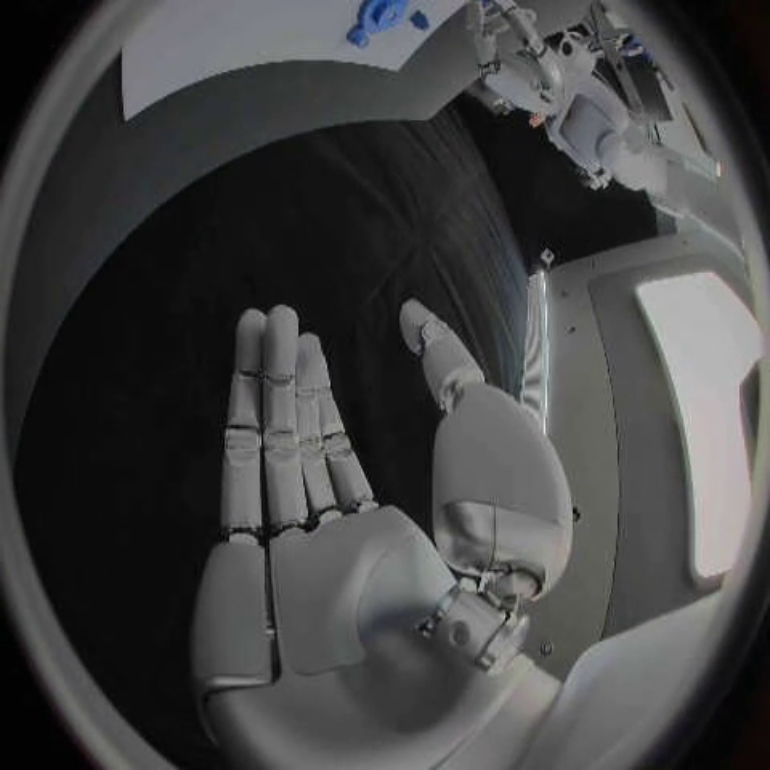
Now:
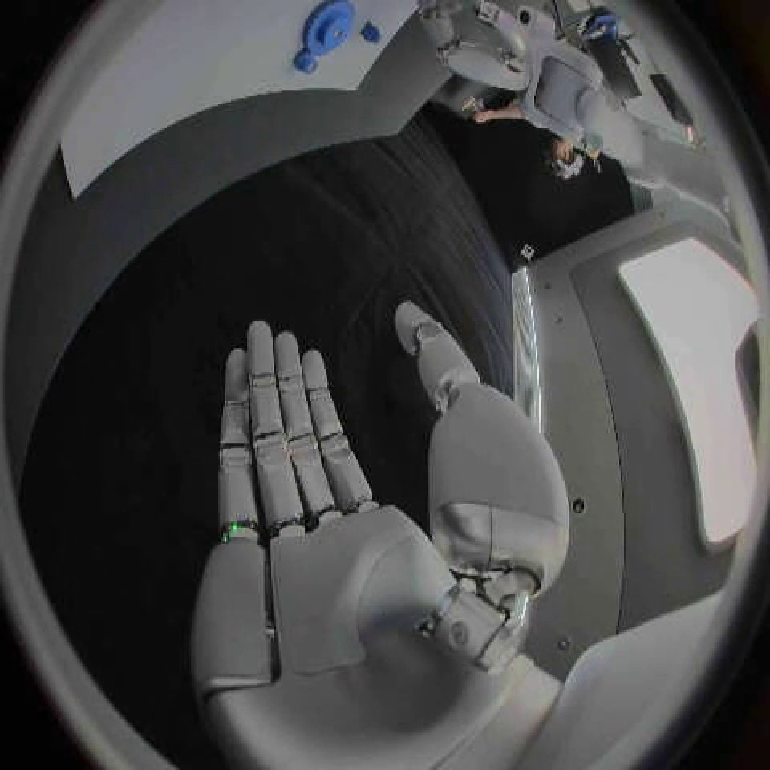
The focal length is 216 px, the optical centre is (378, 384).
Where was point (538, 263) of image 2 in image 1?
[556, 270]
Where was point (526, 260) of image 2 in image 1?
[545, 265]
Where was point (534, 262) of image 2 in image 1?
[553, 268]
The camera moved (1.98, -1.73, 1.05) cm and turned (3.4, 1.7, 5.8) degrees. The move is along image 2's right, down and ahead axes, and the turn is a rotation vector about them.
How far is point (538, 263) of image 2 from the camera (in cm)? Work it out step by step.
In image 1: (556, 270)
Lens distortion: too large to triangulate
Depth ≈ 217.2 cm
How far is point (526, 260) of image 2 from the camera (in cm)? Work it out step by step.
In image 1: (545, 265)
Lens distortion: too large to triangulate
Depth ≈ 229.4 cm
